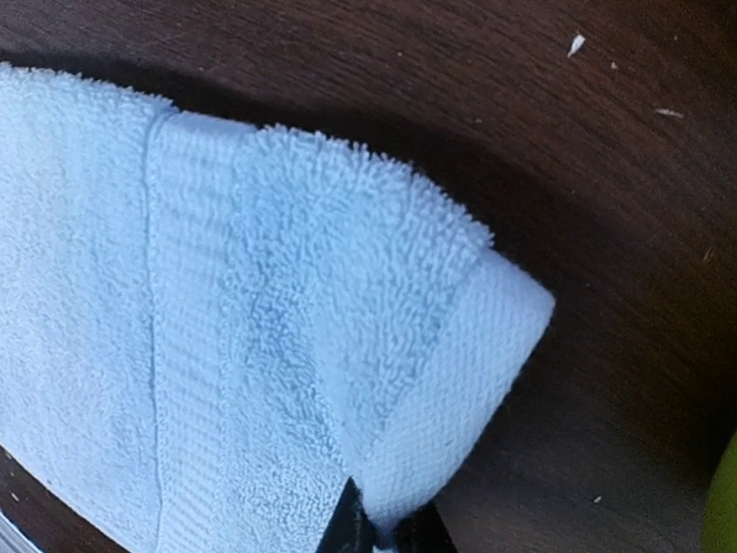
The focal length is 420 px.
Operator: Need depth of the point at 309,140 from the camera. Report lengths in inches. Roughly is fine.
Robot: 3 in.
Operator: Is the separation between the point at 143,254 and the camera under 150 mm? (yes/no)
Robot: Yes.
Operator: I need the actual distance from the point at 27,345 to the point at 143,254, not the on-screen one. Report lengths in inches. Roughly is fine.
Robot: I'd say 3 in.
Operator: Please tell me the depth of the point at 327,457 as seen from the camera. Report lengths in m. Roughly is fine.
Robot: The point at 327,457 sits about 0.09 m away.
